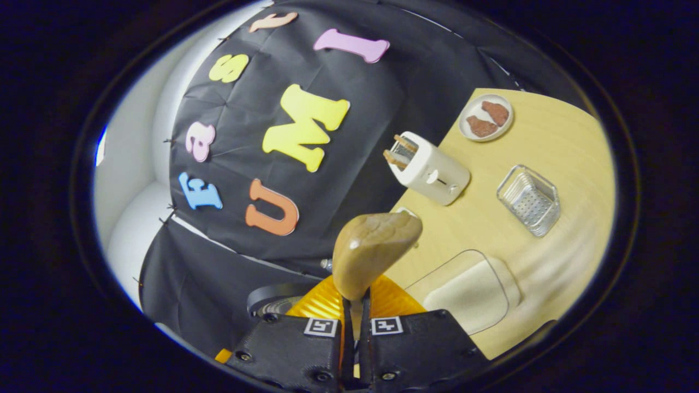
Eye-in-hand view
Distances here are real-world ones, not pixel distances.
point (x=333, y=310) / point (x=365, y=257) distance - 0.045 m
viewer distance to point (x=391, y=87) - 0.532 m
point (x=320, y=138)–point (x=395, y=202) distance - 0.453 m
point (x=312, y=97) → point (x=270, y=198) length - 0.564 m
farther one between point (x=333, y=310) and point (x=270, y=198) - Point (x=270, y=198)
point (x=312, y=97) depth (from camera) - 0.591 m
